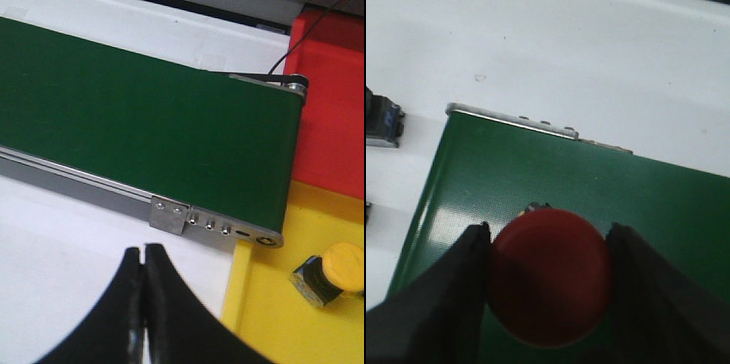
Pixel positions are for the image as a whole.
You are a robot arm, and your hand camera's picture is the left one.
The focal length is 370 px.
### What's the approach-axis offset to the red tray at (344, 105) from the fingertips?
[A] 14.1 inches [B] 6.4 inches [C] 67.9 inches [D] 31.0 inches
A

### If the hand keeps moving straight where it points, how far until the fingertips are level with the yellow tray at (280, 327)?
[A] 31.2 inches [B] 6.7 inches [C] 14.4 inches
B

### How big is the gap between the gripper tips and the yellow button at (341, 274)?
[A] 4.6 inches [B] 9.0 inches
B

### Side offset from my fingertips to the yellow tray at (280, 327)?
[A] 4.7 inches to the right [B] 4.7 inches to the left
A

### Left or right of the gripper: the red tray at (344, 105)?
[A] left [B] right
B

